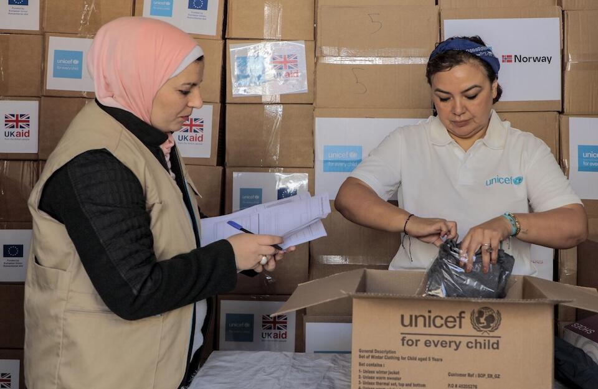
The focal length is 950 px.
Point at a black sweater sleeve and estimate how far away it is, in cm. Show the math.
Pixel: (129, 241)
Endpoints: (54, 174), (200, 299)
Apparent size = √((200 - 54)² + (299 - 174)²) = 192 px
True size ≈ 36.2 cm
Distance from the camera = focal length · true size / apparent size = 950 · 36.2 / 192 = 179.1 cm
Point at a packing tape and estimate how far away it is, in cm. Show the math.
Pixel: (372, 52)
Endpoints: (317, 51), (428, 53)
Apparent size = √((428 - 317)² + (53 - 51)²) = 111 px
True size ≈ 35.0 cm
Distance from the camera = focal length · true size / apparent size = 950 · 35.0 / 111 = 299.5 cm
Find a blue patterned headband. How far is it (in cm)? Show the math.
Pixel: (469, 49)
Endpoints: (438, 45), (498, 58)
Apparent size = √((498 - 438)² + (58 - 45)²) = 61 px
True size ≈ 15.0 cm
Distance from the camera = focal length · true size / apparent size = 950 · 15.0 / 61 = 233.6 cm
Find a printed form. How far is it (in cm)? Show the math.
Pixel: (275, 220)
Endpoints: (201, 229), (329, 211)
Apparent size = √((329 - 201)² + (229 - 211)²) = 129 px
True size ≈ 28.8 cm
Distance from the camera = focal length · true size / apparent size = 950 · 28.8 / 129 = 212.1 cm
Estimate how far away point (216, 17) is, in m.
3.10
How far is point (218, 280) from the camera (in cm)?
186.1
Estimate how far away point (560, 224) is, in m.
2.18
